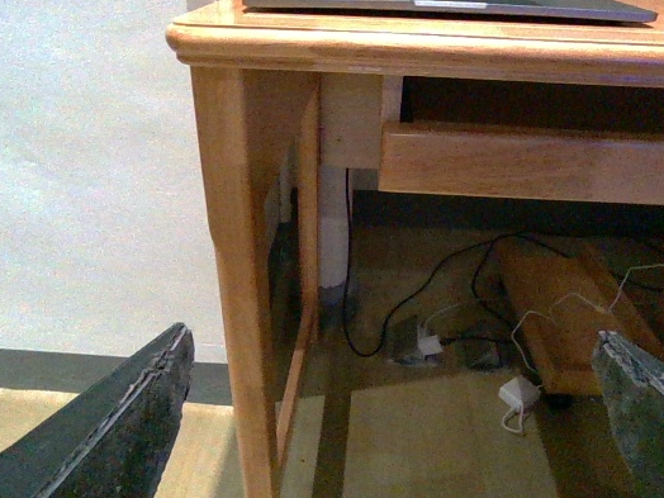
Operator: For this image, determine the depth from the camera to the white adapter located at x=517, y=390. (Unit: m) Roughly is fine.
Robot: About 0.99 metres from the camera.
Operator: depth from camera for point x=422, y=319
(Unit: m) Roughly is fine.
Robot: It's roughly 1.17 metres from the lens.
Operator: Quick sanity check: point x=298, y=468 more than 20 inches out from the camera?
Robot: yes
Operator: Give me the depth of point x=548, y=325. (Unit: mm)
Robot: Approximately 1060 millimetres.
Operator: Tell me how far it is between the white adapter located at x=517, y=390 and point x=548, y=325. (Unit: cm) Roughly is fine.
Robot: Roughly 17 centimetres.
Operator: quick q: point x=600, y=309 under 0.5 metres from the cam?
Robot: no
